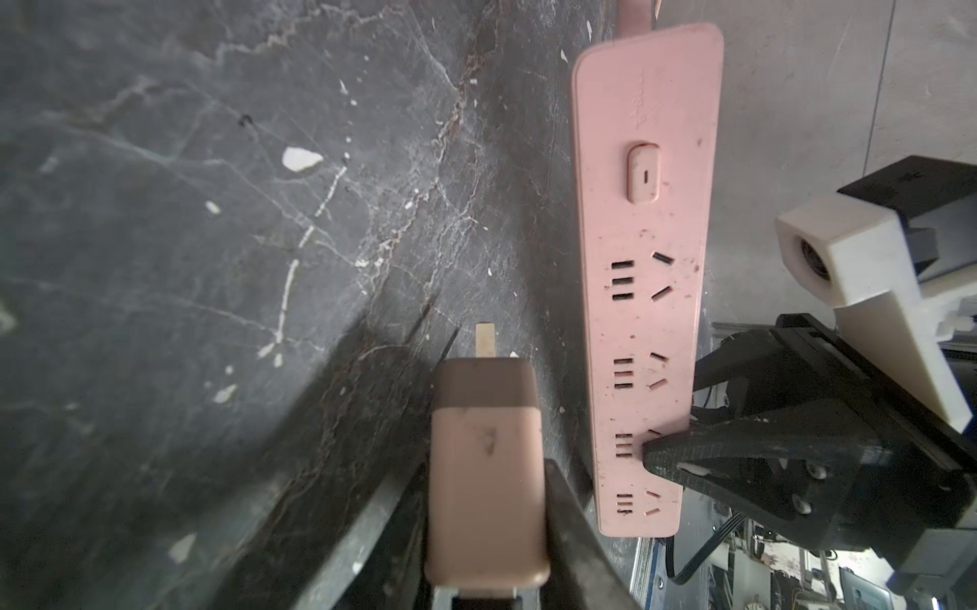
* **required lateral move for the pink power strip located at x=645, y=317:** Right
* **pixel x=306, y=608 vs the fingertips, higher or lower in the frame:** Lower
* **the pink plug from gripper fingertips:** 2.5 centimetres
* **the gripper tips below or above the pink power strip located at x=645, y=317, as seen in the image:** Below
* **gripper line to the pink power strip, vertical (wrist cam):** Up by 2.1 centimetres
